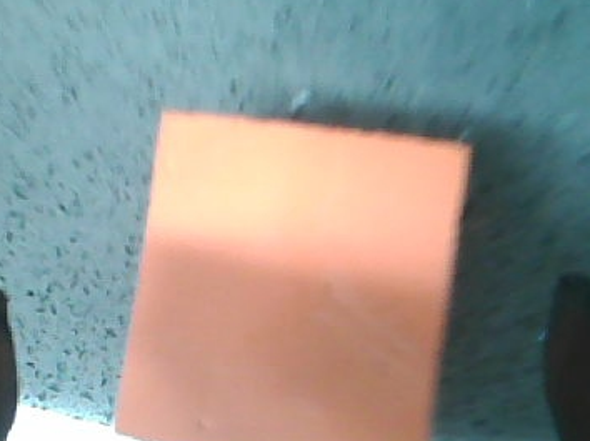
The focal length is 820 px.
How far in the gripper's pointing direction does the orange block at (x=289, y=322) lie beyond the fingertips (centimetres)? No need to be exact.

Around 3 cm forward.

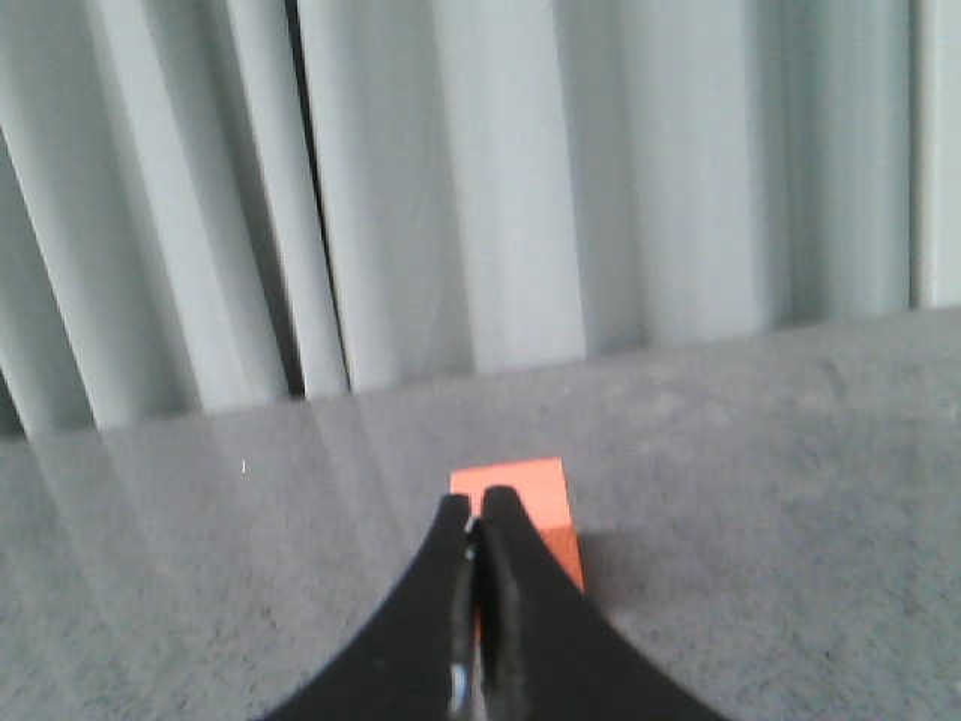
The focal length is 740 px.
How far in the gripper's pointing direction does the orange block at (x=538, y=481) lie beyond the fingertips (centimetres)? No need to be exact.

Around 23 cm forward.

